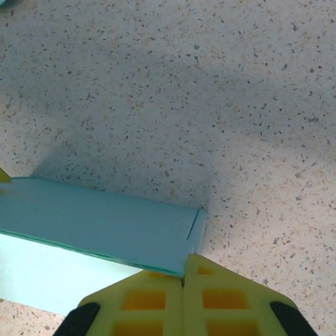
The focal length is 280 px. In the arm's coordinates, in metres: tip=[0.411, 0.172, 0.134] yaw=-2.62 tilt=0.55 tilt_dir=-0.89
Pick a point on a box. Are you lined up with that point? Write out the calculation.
Box: at (87, 220)
Going straight down, the gripper lands at: (198, 228)
Gap right in the picture ≈ -0.044 m
Gap up in the picture ≈ 0.015 m
Picture right, in the arm's axes = (cos(yaw), sin(yaw)) = (cos(-2.62), sin(-2.62)) = (-0.867, -0.498)
Picture up, in the arm's axes = (-sin(yaw), cos(yaw)) = (0.498, -0.867)
Move = gap right * picture right + gap up * picture up = -0.044 * (-0.867, -0.498) + 0.015 * (0.498, -0.867) = (0.046, 0.009) m
New position = tip + move = (0.411, 0.172) + (0.046, 0.009) = (0.457, 0.181) m
Distance to move = sqrt(0.046^2 + 0.009^2) = 0.047 m
Lined up (within 0.02 m)? 0.047 >= 0.02, so no
